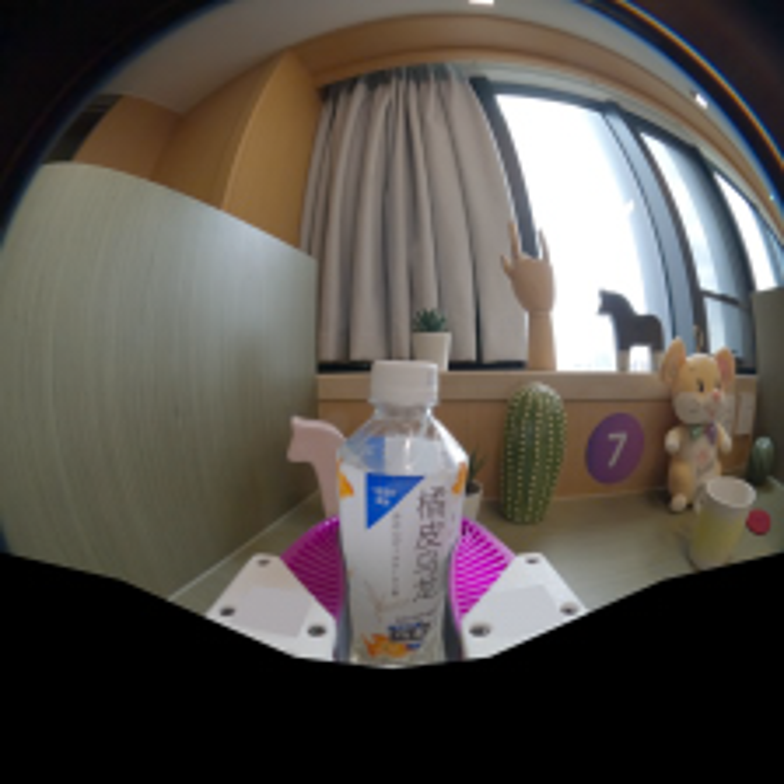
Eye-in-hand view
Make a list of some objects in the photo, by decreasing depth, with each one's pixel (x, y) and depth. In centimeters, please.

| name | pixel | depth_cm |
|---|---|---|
| gray curtain | [407, 208] | 71.5 |
| wooden hand model | [530, 281] | 48.4 |
| potted succulent plant | [432, 341] | 45.9 |
| black horse figurine | [631, 330] | 41.7 |
| purple round sign | [614, 449] | 38.3 |
| potted succulent plant | [474, 491] | 36.2 |
| pink horse figurine | [313, 442] | 34.2 |
| green cactus | [537, 432] | 34.2 |

